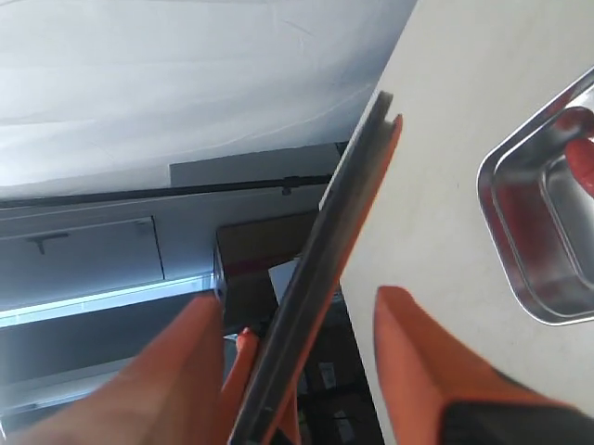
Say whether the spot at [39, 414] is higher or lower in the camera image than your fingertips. In the camera image, the spot at [39, 414] appears lower than the fingertips.
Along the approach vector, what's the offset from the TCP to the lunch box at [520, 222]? 27.2 centimeters more.
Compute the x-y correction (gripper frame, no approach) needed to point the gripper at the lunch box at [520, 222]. Move 19.9 centimeters right and 8.4 centimeters down.
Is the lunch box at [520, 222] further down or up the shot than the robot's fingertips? In the shot, the lunch box at [520, 222] appears further up.
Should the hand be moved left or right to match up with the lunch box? From what I can see, right.
